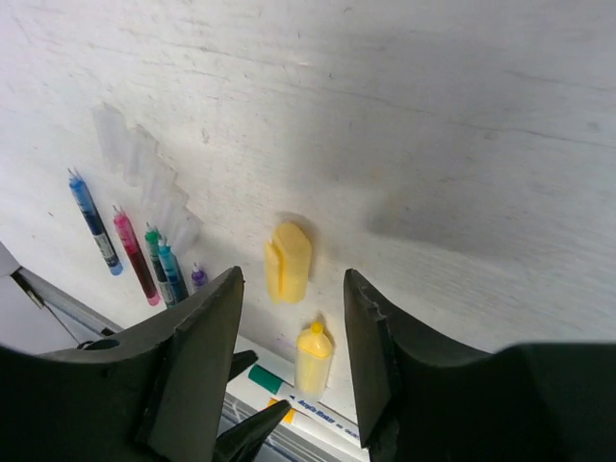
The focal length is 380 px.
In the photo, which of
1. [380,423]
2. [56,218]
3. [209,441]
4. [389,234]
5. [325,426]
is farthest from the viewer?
[56,218]

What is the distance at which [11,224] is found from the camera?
0.47 meters

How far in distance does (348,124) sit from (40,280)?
67.3 cm

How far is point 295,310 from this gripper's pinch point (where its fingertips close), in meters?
0.09

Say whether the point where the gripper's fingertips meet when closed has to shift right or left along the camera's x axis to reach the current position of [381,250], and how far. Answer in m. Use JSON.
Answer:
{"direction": "right", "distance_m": 0.038}

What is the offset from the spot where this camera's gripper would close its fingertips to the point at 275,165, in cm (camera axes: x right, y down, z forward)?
(-0.8, -4.8, 1.5)

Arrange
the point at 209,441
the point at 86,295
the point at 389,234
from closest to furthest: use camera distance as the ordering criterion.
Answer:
the point at 209,441 < the point at 389,234 < the point at 86,295

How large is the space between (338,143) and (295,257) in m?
0.06

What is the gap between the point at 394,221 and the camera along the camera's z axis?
15.1 cm

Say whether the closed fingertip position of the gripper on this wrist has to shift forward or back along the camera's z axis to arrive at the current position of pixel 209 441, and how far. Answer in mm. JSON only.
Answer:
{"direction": "back", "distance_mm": 45}

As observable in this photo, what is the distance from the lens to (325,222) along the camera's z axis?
0.564 feet

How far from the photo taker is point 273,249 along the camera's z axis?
0.18 metres

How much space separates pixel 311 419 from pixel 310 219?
245 millimetres

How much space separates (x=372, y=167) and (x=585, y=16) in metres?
0.07

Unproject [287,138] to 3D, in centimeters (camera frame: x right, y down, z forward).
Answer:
(-0.8, -4.0, 15.2)

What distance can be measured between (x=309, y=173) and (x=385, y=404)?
104 millimetres

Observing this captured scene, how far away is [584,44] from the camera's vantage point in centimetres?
8.8

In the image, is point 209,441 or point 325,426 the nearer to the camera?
point 209,441

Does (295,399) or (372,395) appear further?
(295,399)

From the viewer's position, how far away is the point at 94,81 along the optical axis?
193mm

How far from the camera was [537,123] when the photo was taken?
10.3 cm

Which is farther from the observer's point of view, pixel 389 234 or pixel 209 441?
pixel 389 234

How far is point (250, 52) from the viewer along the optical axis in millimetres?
135

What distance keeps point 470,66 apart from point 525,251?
2.60 inches

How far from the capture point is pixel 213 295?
111 millimetres

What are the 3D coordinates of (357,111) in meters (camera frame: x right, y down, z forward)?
(0.017, -0.043, 0.128)

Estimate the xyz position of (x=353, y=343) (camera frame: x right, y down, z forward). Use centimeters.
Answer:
(1.5, 3.4, 12.1)
